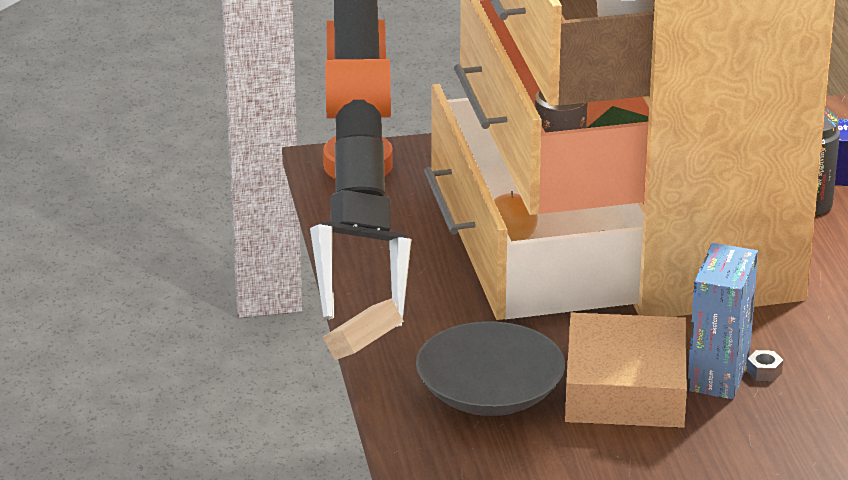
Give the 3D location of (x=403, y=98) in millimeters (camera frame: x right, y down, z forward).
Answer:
(-46, -315, 5578)

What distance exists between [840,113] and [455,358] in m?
0.884

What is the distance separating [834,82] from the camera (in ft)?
16.974

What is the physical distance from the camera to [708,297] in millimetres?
3033

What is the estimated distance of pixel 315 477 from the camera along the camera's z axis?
4395 millimetres

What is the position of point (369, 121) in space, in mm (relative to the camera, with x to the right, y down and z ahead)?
(-68, -148, 3131)

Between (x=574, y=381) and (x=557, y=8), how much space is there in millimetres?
450

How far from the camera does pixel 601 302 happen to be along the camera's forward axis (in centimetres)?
324.6

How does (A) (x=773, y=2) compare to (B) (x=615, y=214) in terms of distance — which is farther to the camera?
(B) (x=615, y=214)

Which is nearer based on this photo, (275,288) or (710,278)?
(710,278)

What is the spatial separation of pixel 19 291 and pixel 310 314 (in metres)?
0.580

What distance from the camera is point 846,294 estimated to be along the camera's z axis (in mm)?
3301

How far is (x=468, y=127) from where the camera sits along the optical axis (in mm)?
3517

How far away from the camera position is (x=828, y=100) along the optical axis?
12.319 ft

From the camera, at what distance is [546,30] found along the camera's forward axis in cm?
304.2

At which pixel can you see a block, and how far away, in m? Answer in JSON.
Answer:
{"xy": [363, 329], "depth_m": 3.059}

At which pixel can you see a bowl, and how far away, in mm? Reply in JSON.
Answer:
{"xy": [490, 367], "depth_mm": 3149}

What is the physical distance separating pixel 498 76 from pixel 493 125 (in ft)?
0.289

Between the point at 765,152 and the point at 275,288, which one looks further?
the point at 275,288
